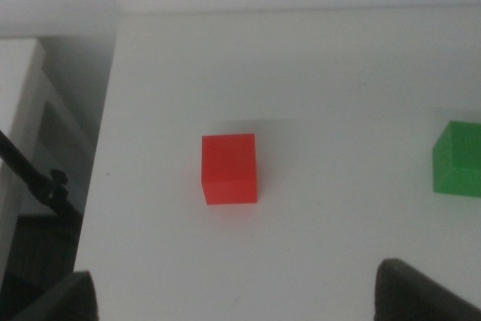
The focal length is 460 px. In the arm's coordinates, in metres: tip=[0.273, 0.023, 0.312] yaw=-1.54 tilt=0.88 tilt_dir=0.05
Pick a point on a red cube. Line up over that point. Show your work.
Red cube: pixel (228, 171)
Where the gripper would land: below the image
Error right in the image ≈ -0.008 m
Error up in the image ≈ 0.180 m
Image right, in the arm's axes = (cos(yaw), sin(yaw)) = (cos(-1.54), sin(-1.54)) = (0.031, -1.000)
Image up, in the arm's axes = (-sin(yaw), cos(yaw)) = (1.000, 0.031)
Move = error right × image right + error up × image up = -0.008 × (0.031, -1.000) + 0.180 × (1.000, 0.031) = (0.180, 0.014) m
New position = tip + move = (0.273, 0.023) + (0.180, 0.014) = (0.453, 0.037) m
Distance to move = √(0.180² + 0.014²) = 0.181 m
Lined up already (within 0.02 m)? 0.181 ≥ 0.02, so no
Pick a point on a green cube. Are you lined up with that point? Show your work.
Green cube: pixel (471, 153)
Where the gripper would land: below the image
Error right in the image ≈ 0.206 m
Error up in the image ≈ 0.186 m
Image right, in the arm's axes = (cos(yaw), sin(yaw)) = (cos(-1.54), sin(-1.54)) = (0.031, -1.000)
Image up, in the arm's axes = (-sin(yaw), cos(yaw)) = (1.000, 0.031)
Move = error right × image right + error up × image up = 0.206 × (0.031, -1.000) + 0.186 × (1.000, 0.031) = (0.192, -0.200) m
New position = tip + move = (0.273, 0.023) + (0.192, -0.200) = (0.465, -0.177) m
Distance to move = √(0.192² + (-0.200)²) = 0.277 m
Lined up (within 0.02 m)? 0.277 ≥ 0.02, so no
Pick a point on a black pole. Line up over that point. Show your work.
Black pole: pixel (46, 188)
Where the gripper would land: below the image
Error right in the image ≈ -0.216 m
Error up in the image ≈ 0.221 m
Image right, in the arm's axes = (cos(yaw), sin(yaw)) = (cos(-1.54), sin(-1.54)) = (0.031, -1.000)
Image up, in the arm's axes = (-sin(yaw), cos(yaw)) = (1.000, 0.031)
Move = error right × image right + error up × image up = -0.216 × (0.031, -1.000) + 0.221 × (1.000, 0.031) = (0.214, 0.223) m
New position = tip + move = (0.273, 0.023) + (0.214, 0.223) = (0.487, 0.246) m
Distance to move = √(0.214² + 0.223²) = 0.309 m
Lined up already (within 0.02 m)? 0.309 ≥ 0.02, so no
